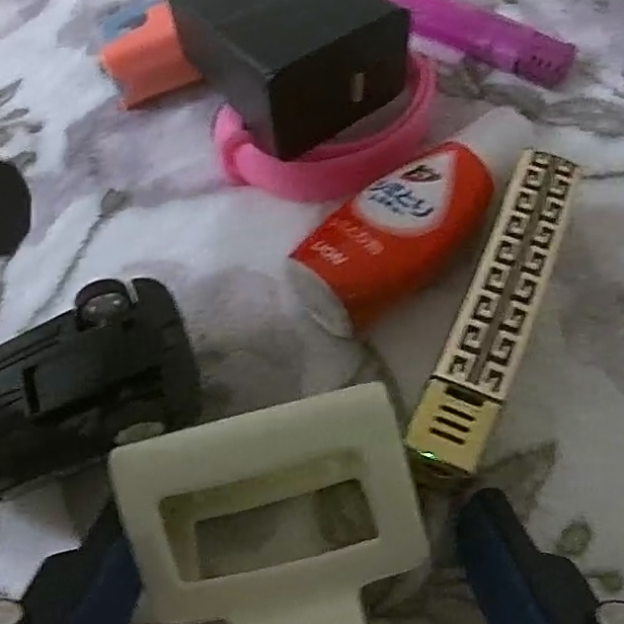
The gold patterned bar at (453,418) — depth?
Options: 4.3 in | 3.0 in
4.3 in
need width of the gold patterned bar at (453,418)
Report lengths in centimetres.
1.5 cm.
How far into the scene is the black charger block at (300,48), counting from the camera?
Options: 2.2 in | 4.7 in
4.7 in
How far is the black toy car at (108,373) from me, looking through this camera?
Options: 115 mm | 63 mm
115 mm
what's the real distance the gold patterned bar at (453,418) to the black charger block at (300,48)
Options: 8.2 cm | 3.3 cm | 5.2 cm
8.2 cm
